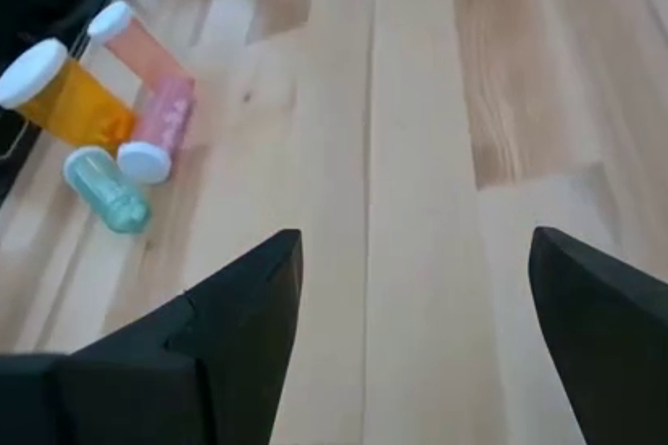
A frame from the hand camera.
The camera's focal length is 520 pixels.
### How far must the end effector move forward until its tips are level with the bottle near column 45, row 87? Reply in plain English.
Only counting the approach direction, the bottle near column 45, row 87 is forward of the fingertip plane by 17.3 cm.

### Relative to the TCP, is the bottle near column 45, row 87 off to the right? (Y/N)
N

